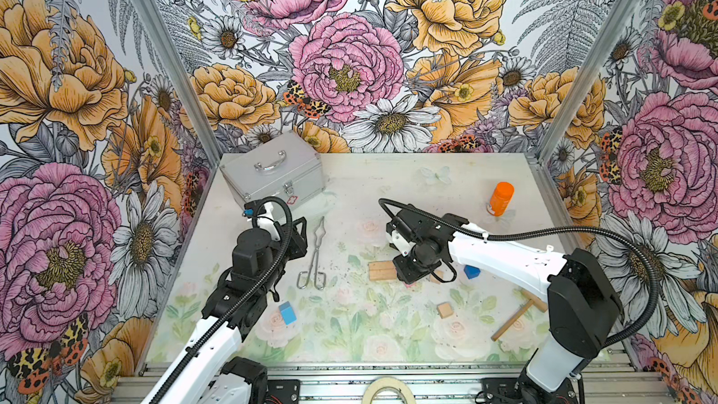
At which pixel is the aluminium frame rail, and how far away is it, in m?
(296, 393), 0.752 m
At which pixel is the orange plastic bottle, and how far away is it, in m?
(504, 191), 1.015 m
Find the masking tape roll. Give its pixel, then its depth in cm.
(394, 382), 74.8 cm
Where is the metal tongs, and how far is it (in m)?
(319, 276), 0.932 m
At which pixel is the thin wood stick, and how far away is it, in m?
(510, 321), 0.859 m
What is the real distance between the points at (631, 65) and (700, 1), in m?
0.189
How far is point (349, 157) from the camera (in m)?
1.235
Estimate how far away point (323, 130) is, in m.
1.186
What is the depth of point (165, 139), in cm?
95.5
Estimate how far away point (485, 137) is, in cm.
122.8
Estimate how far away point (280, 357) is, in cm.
80.9
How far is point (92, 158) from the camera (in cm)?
69.8
